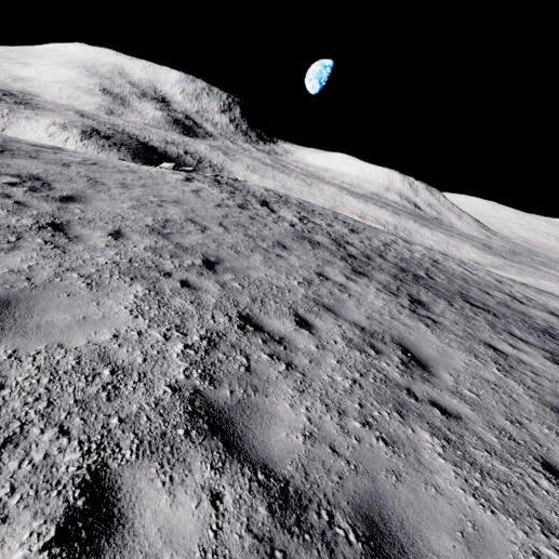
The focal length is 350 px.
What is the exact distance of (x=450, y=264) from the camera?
19.7m

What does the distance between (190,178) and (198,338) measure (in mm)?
16906

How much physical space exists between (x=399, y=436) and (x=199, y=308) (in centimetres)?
300

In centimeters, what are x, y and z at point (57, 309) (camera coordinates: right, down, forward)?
(-251, 35, 381)

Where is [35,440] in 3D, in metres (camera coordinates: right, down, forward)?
(-1.67, 1.10, 2.25)

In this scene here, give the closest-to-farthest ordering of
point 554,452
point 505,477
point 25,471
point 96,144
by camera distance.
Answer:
point 25,471
point 505,477
point 554,452
point 96,144

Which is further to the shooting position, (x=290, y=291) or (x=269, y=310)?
(x=290, y=291)

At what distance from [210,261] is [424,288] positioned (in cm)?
748

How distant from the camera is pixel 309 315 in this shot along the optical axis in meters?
6.09

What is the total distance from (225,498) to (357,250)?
12750mm

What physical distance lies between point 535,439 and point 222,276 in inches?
209

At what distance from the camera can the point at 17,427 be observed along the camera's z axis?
231cm

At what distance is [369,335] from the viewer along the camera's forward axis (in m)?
6.08

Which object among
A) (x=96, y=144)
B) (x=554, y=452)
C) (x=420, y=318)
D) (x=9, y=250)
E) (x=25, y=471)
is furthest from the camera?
(x=96, y=144)

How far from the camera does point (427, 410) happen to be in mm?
4332

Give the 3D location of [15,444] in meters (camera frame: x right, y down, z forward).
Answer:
(-1.75, 1.10, 2.18)

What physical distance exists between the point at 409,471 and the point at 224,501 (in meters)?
1.81

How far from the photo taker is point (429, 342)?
266 inches

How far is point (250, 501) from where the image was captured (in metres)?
2.33

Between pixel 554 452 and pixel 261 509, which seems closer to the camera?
pixel 261 509

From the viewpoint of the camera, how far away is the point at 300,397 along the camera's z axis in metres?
3.68

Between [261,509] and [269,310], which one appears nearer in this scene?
[261,509]

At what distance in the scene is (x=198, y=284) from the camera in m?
5.76
